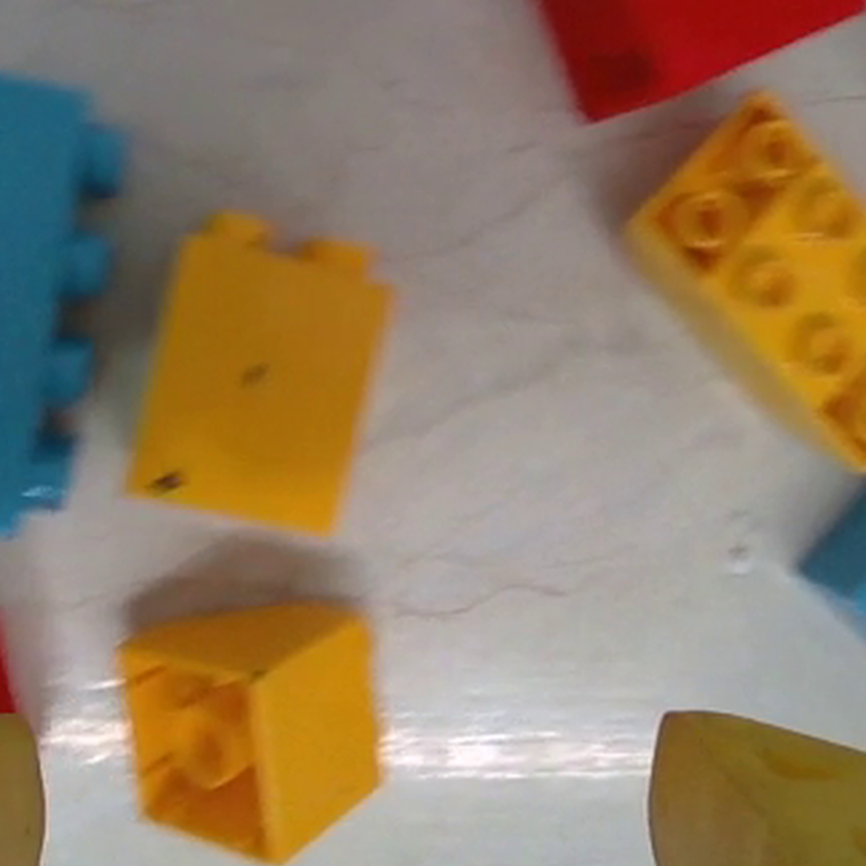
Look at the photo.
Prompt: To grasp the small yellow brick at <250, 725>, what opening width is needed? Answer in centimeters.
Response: 4.1 cm

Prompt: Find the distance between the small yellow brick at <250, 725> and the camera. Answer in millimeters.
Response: 163 mm

